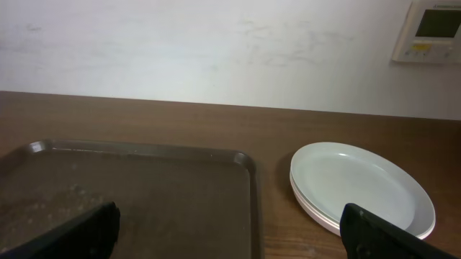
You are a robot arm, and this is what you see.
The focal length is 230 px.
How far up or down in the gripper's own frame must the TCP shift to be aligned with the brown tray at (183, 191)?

It's 15.4cm down in the gripper's frame.

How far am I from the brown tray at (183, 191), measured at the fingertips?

About 26.2cm from the brown tray at (183, 191).

